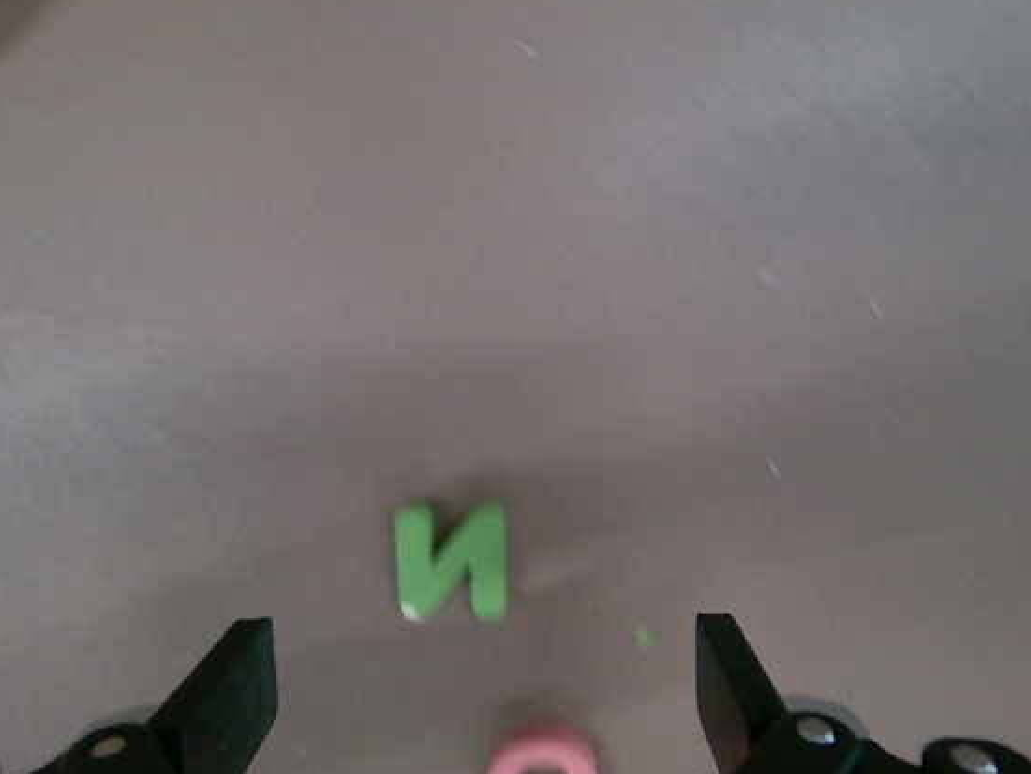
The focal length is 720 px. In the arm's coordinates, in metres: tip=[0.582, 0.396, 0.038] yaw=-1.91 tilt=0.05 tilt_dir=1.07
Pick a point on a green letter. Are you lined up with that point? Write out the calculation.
Green letter: pixel (453, 559)
Spot straight below the gripper: (499, 564)
Error right in the picture: about -0.012 m
Error up in the picture: about 0.002 m
Picture right, in the arm's axes = (cos(yaw), sin(yaw)) = (cos(-1.91), sin(-1.91)) = (-0.333, -0.943)
Picture up, in the arm's axes = (-sin(yaw), cos(yaw)) = (0.943, -0.333)
Move = error right * picture right + error up * picture up = -0.012 * (-0.333, -0.943) + 0.002 * (0.943, -0.333) = (0.006, 0.011) m
Goal = tip + move = (0.582, 0.396) + (0.006, 0.011) = (0.588, 0.407) m
Length of the move = sqrt(0.006^2 + 0.011^2) = 0.013 m
Lined up (within 0.02 m)? 0.013 < 0.02, so yes
